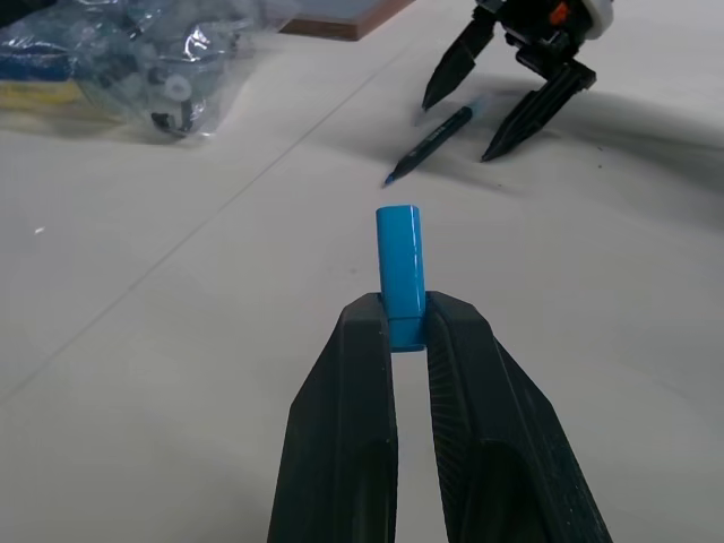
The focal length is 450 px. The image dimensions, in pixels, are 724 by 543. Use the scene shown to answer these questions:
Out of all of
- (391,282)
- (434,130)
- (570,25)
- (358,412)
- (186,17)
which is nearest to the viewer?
(358,412)

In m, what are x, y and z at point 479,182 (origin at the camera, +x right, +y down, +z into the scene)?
(0.078, -0.059, 0.298)

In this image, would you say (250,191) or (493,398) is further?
(250,191)

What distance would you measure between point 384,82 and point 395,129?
92 millimetres

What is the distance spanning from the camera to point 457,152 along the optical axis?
326 millimetres

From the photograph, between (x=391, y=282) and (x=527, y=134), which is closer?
(x=391, y=282)

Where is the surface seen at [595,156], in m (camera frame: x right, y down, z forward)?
(0.158, -0.078, 0.301)

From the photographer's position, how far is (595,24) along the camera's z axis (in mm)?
284

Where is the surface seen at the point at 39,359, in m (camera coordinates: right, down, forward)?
(-0.182, 0.050, 0.246)

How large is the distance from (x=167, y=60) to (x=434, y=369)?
42.4 centimetres

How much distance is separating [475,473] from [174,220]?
1.003 feet

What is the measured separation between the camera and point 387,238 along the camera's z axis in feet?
0.340

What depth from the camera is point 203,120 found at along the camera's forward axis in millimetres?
387

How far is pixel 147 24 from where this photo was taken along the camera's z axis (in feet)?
1.363

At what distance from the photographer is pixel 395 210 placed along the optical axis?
0.106 metres

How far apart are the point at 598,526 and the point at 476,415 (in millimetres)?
19

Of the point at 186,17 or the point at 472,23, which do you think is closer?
the point at 472,23

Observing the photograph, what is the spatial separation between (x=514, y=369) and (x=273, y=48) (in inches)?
21.27

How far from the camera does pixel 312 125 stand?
0.386 metres

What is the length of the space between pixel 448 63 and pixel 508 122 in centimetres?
6.6

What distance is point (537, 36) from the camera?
29.1cm

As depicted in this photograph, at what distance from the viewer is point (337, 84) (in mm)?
434

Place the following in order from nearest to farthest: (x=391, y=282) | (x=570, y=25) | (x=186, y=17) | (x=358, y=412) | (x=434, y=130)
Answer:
(x=358, y=412)
(x=391, y=282)
(x=570, y=25)
(x=434, y=130)
(x=186, y=17)
